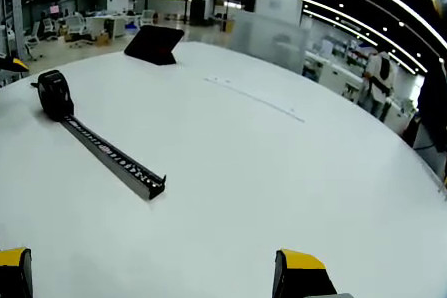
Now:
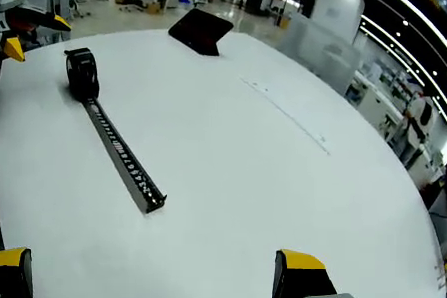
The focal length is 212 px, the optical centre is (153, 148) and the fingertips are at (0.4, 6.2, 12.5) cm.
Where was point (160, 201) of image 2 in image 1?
[160, 184]
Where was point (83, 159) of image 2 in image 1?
[72, 167]
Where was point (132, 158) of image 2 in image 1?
[122, 155]
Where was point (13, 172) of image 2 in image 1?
[0, 193]
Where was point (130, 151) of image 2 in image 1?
[118, 150]
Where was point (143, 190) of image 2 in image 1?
[141, 179]
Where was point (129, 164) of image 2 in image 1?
[120, 161]
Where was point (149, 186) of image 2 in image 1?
[145, 174]
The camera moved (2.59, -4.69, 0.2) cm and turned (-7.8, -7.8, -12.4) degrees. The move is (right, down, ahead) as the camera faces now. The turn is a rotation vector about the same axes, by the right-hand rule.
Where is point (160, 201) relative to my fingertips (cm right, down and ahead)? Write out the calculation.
In image 1: (160, 184)
Lens distortion: small
With the camera's turn undone = (160, 184) rotated by (7.8, 7.8, 12.4) degrees = (184, 159)
Disparity in y = 159 − 201 = -42 px
Pixels from centre = 159 − 148 = 11 px
Depth = (focal length × move down − pixels from centre × move ahead) / disparity = (212 × (-4.69) − 11 × 0.2) / (-42) = (-994.28 − 2.2) / (-42) = -996.48 / (-42) = 23.7 cm
Right of the camera ≈ 0.8 cm
Down from the camera ≈ 6.1 cm
Offset = (right, down, depth) − fingertips = (0.8, 6.1, 23.7) − (0.4, 6.2, 12.5) = (0.4, -0.1, 11.2) cm
Between the fingers? no
